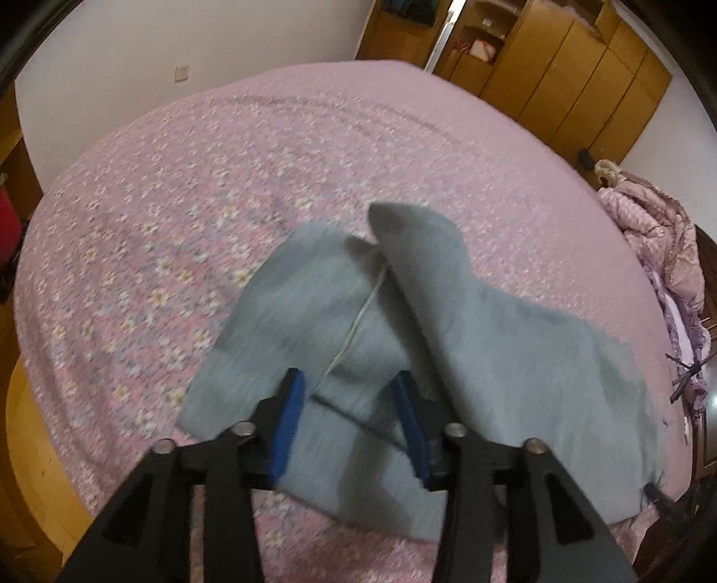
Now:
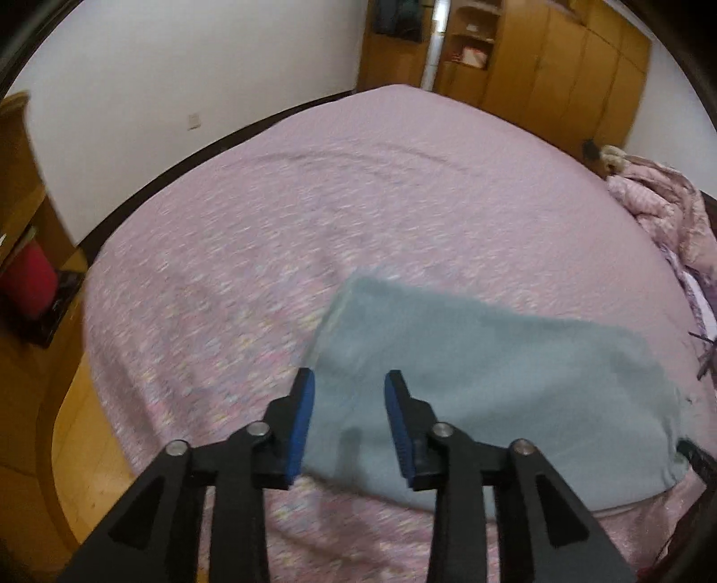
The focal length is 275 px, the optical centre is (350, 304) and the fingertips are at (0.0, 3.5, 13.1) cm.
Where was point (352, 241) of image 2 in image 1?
[313, 187]
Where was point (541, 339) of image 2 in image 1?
[536, 329]
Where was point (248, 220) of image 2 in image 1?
[198, 157]
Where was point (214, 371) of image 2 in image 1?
[119, 333]
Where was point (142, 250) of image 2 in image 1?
[80, 188]
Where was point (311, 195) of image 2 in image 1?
[277, 137]
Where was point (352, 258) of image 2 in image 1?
[309, 206]
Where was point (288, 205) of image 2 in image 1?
[247, 145]
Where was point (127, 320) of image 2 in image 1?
[49, 266]
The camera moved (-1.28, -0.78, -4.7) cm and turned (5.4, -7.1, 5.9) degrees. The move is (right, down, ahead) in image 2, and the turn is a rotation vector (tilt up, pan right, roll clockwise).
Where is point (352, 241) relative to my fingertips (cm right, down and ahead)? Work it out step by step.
In image 1: (313, 187)
Lens distortion: too large to triangulate
Depth by eye ~ 24.6 cm
Right of the camera ~ 0.2 cm
Down from the camera ~ -5.8 cm
Offset = (right, down, depth) - fingertips = (0.2, -5.8, 24.6) - (0.0, 3.5, 13.1) = (0.2, -9.3, 11.5) cm
Between the fingers? no
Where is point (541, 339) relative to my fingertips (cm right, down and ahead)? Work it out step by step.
In image 1: (536, 329)
Lens distortion: too large to triangulate
Depth by eye ~ 20.5 cm
Right of the camera ~ 17.4 cm
Down from the camera ~ 3.1 cm
Offset = (right, down, depth) - fingertips = (17.4, 3.1, 20.5) - (0.0, 3.5, 13.1) = (17.4, -0.4, 7.4) cm
Between the fingers? no
